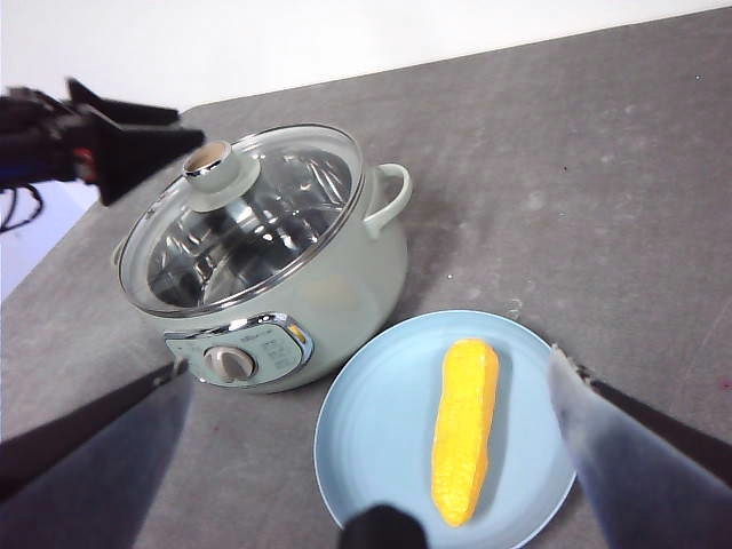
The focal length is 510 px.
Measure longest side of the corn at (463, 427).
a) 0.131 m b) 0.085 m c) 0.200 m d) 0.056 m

a

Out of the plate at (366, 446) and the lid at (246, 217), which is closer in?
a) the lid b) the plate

b

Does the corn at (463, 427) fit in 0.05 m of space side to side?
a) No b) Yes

b

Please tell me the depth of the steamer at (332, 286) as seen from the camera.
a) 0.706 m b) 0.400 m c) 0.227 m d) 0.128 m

b

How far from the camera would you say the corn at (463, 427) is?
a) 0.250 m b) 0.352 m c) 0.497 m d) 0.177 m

b

